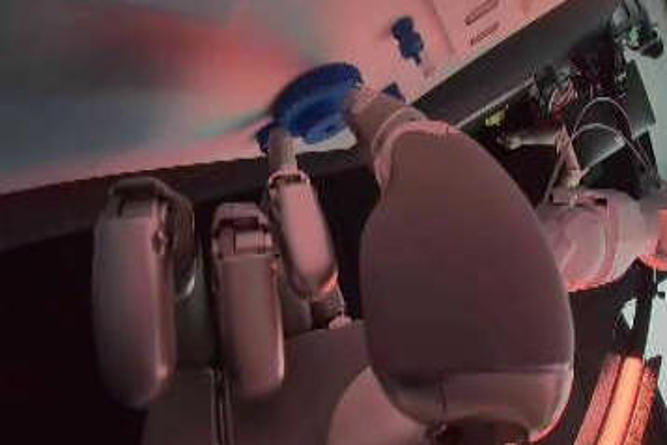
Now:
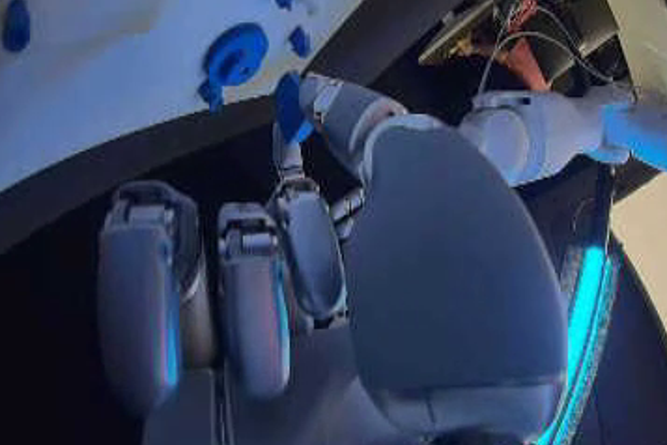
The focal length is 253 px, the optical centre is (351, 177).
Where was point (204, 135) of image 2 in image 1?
[243, 183]
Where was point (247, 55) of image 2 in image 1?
[336, 111]
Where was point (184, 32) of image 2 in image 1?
[261, 53]
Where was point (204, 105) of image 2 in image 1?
[260, 152]
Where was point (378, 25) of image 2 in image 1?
[455, 95]
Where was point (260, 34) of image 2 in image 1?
[358, 85]
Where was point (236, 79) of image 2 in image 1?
[315, 136]
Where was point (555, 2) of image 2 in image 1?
[618, 95]
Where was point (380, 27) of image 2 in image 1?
[455, 96]
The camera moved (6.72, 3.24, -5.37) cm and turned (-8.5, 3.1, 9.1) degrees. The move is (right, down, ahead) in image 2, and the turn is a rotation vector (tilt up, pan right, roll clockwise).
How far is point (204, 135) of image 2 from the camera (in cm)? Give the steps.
In image 1: (243, 183)
Lens distortion: too large to triangulate
Depth ≈ 30.4 cm
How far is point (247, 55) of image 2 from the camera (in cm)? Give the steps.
In image 1: (336, 111)
Lens distortion: too large to triangulate
Depth ≈ 19.8 cm
